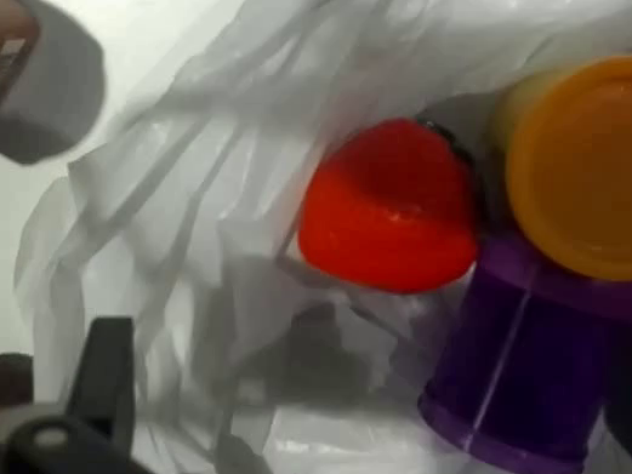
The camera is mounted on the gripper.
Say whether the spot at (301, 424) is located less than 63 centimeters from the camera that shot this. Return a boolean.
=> true
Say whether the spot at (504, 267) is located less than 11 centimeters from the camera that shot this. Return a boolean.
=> false
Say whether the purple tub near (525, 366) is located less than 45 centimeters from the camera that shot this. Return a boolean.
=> true
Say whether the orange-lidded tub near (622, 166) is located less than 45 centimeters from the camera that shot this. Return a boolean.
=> true
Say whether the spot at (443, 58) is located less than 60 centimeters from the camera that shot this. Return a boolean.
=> true
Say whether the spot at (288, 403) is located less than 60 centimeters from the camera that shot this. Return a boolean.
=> true
